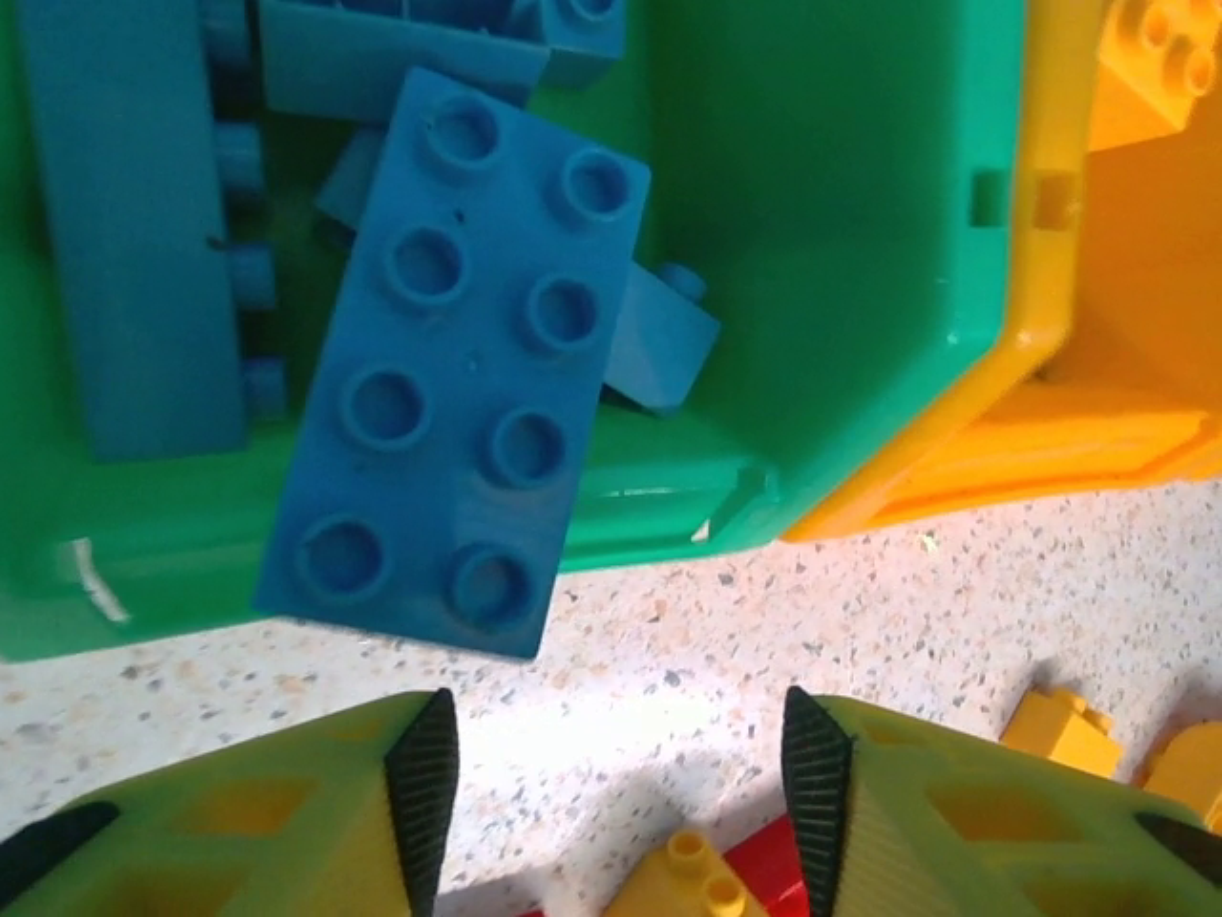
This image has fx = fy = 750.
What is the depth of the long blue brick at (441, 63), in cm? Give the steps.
Physical span ≈ 3.3 cm
Edges: (265, 60), (545, 66)
Apparent span = sqrt((545 - 265)^2 + (66 - 60)^2) = 280 px
Depth = focal length * physical span / apparent span = 750 * 3.3 / 280 = 8.8 cm
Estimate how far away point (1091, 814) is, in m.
0.061
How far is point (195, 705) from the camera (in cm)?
13.5
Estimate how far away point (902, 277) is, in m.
0.094
